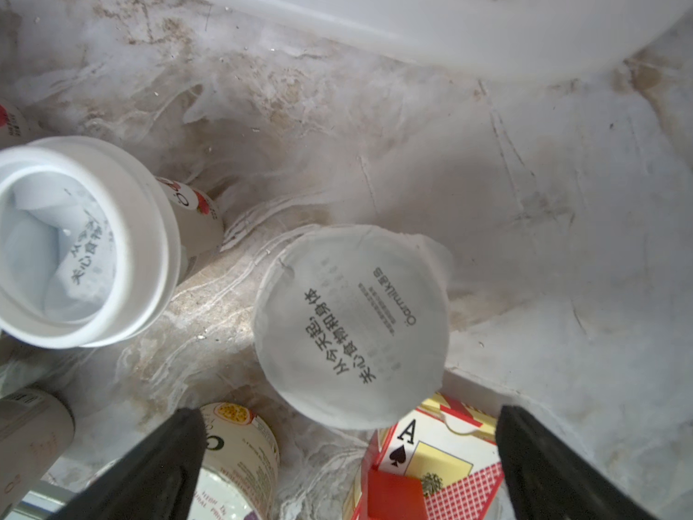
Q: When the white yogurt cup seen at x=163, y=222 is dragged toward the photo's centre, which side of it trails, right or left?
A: Left.
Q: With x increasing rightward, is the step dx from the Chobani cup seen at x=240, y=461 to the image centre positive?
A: Yes.
